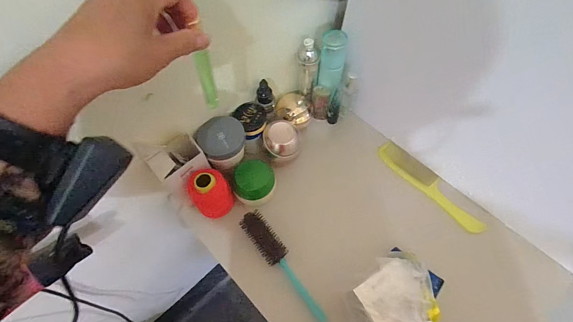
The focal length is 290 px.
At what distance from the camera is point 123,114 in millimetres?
356

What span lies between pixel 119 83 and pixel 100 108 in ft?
0.479

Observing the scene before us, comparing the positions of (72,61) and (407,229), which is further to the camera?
(407,229)

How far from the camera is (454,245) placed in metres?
0.475

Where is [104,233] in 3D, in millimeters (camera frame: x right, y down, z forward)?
(-293, 117, 460)

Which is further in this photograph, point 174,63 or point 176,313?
point 176,313

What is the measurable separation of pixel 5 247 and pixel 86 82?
0.120 meters

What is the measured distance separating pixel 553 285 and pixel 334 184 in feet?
1.196

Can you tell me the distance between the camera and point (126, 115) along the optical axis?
35.9 cm

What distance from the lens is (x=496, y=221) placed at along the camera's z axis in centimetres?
48.1

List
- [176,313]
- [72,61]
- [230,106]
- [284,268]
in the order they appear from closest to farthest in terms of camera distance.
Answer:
1. [72,61]
2. [284,268]
3. [230,106]
4. [176,313]

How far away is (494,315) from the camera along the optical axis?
430 mm

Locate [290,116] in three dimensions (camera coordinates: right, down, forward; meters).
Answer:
(0.008, -0.087, 0.558)

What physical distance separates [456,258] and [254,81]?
0.445 m

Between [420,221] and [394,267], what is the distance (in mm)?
142

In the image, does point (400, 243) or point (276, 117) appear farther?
point (276, 117)

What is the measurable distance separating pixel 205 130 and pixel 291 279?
0.267 m

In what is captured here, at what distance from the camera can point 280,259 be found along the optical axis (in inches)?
17.26

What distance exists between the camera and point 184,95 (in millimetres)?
403

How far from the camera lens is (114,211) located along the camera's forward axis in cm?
46.3

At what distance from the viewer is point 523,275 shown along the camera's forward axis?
0.449 metres

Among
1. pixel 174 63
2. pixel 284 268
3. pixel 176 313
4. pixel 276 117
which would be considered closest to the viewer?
pixel 174 63

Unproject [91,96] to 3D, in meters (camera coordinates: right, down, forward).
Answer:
(-0.140, -0.046, 0.206)
